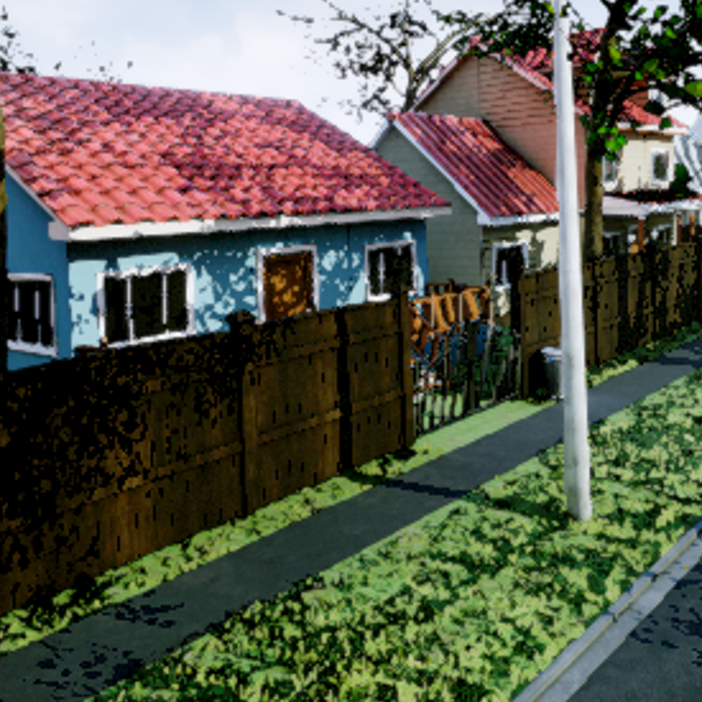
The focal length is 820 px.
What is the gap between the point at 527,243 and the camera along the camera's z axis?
2526cm

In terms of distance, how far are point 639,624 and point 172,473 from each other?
5.35m

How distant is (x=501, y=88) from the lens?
27.5 m

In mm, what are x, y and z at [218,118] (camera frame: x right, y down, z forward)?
(-3291, -5883, 19865)

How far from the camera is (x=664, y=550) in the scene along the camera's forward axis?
31.7ft

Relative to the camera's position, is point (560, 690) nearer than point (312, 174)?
Yes

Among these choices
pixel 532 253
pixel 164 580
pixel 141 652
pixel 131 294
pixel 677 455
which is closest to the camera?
pixel 141 652

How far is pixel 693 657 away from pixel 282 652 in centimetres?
368

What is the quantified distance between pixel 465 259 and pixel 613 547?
49.3ft

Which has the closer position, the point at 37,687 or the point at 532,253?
the point at 37,687

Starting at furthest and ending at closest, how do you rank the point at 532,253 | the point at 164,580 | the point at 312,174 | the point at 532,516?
the point at 532,253 > the point at 312,174 > the point at 532,516 > the point at 164,580

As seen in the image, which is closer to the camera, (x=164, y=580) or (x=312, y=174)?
(x=164, y=580)

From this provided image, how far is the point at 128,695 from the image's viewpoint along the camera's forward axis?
747 centimetres

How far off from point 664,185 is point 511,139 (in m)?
7.69

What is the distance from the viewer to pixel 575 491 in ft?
34.1

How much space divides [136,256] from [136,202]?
3.31 ft

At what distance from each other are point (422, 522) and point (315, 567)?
172cm

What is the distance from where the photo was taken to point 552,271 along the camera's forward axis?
658 inches

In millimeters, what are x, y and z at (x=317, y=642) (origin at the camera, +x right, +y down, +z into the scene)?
(-277, 2568, 8032)

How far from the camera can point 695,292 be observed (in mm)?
23021

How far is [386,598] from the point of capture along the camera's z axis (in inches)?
349

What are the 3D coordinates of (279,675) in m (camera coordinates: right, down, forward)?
(-0.59, 2.72, 7.68)

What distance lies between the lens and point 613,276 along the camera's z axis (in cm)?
1888
